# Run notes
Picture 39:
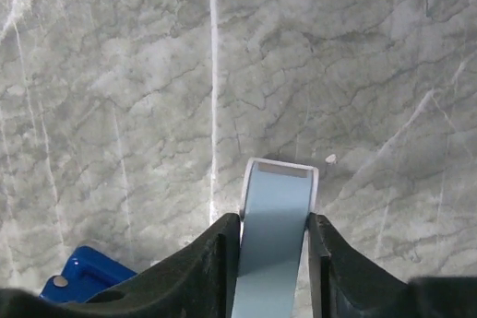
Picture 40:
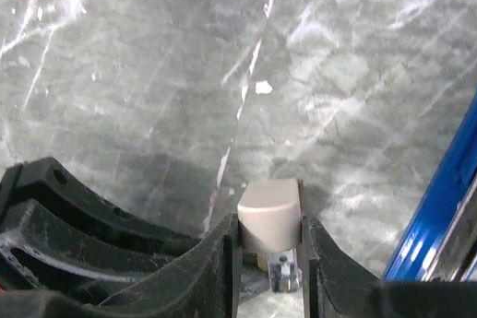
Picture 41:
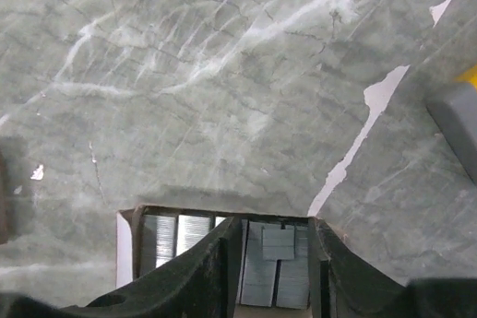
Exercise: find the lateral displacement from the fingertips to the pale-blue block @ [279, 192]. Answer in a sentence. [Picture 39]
Laterally, the pale-blue block @ [279, 192] lies away from the gripper tips by 0.2 cm to the right.
